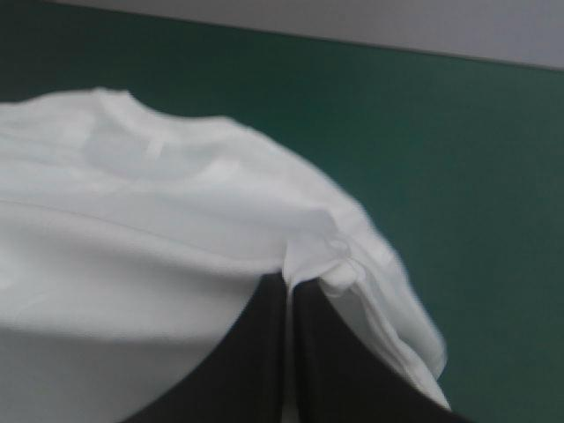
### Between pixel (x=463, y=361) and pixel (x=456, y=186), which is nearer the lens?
pixel (x=463, y=361)

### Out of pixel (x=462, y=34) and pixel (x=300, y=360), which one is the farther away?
pixel (x=462, y=34)

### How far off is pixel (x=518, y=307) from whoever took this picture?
12.7 inches

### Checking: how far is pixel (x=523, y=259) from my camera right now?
13.2 inches

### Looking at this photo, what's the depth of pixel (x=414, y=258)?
13.8 inches

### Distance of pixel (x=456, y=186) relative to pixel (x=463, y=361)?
5.4 inches

